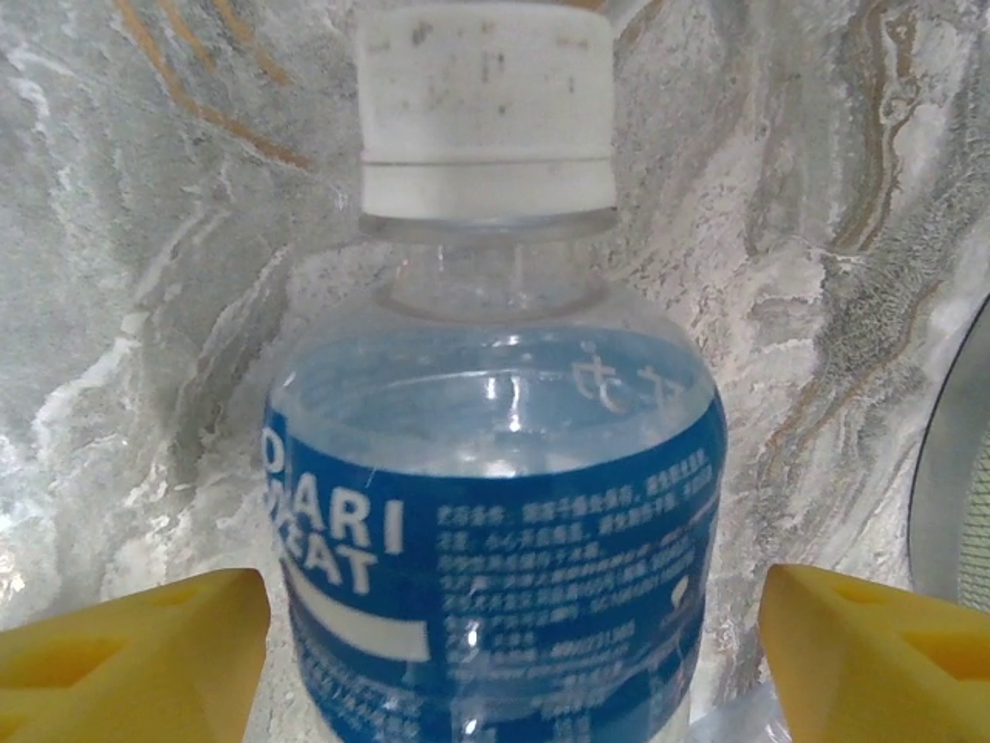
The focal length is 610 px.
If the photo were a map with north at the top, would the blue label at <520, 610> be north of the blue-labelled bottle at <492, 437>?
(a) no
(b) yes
a
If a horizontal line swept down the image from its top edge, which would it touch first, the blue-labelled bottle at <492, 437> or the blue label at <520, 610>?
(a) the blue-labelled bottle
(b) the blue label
a
